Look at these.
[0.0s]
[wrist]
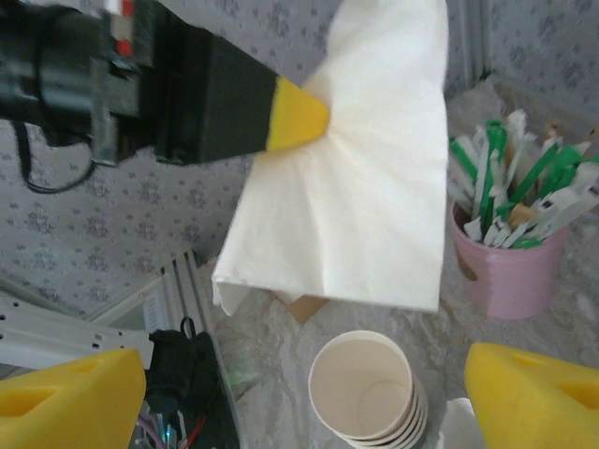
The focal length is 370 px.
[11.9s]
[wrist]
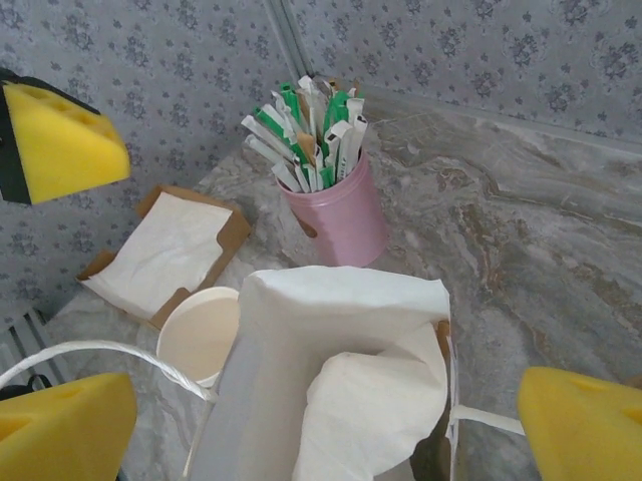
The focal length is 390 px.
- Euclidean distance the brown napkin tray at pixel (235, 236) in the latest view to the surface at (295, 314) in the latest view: 0.377 m
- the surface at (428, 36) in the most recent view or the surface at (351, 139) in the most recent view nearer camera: the surface at (351, 139) in the most recent view
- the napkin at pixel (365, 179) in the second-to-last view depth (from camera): 0.176 m
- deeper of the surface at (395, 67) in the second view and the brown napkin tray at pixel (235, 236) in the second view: the surface at (395, 67) in the second view
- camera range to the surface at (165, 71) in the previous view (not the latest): 0.159 m
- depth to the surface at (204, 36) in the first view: 0.163 m
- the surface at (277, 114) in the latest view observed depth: 0.448 m
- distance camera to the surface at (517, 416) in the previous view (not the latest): 0.073 m
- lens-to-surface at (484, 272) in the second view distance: 0.477 m
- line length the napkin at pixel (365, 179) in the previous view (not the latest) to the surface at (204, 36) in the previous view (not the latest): 0.098 m
